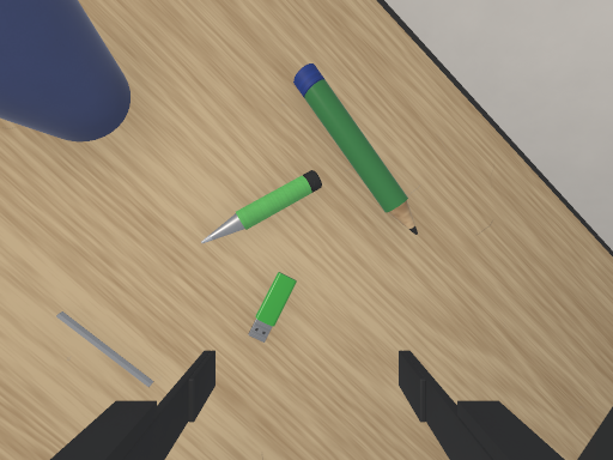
how to center the jaws on the marker at column 353, row 144? left or right, up or down, how much
Report lengths in centimeters. Format: JSON Count right and down as positive.
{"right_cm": 3.2, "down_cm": -13.0}

I need the approach-axis distance from the fingertips to the marker at column 353, row 144. Report lengths in centimeters. Format: JSON
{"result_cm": 4.2}

Can you confirm the jaws are lined up with the plug to within 1 centimetre? Format: JSON
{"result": false}

so is the driver bit left of the tool tip or what
Format: JSON
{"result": true}

What movement along the gripper's own three axes takes its tips to the marker at column 268, row 205, in centimeters? Format: JSON Count right and down and forward as positive.
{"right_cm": -2.5, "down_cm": -8.8, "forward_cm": 3.6}

To line the hand up with point column 169, row 198, how far left or right, and how far up or down, in centimeters? Format: JSON Count right and down as positive.
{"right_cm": -9.3, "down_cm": -9.3}

How far above or below the gripper's pointing line does point column 132, row 193 sit in the in-hand camera, in centimeters? Format: JSON Use signs: + is down.
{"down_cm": -9.6}

move needed by the fingertips to reach point column 261, row 110, gripper frame
Report lengths in centimeters. Format: JSON Use signs: + is right and down and forward.
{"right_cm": -3.3, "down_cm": -15.7, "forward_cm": 5.2}

